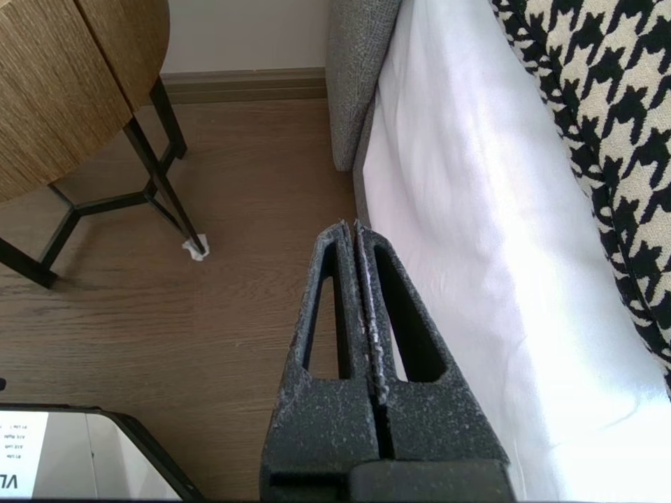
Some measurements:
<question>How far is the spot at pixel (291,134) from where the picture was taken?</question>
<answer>100.2 centimeters</answer>
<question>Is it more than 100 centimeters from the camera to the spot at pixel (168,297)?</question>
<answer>No</answer>
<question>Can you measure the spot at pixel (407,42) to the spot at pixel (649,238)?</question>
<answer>30.9 centimeters</answer>
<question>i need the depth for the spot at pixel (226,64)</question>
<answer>100.6 centimeters</answer>
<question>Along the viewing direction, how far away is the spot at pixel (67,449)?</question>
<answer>52.6 centimeters</answer>
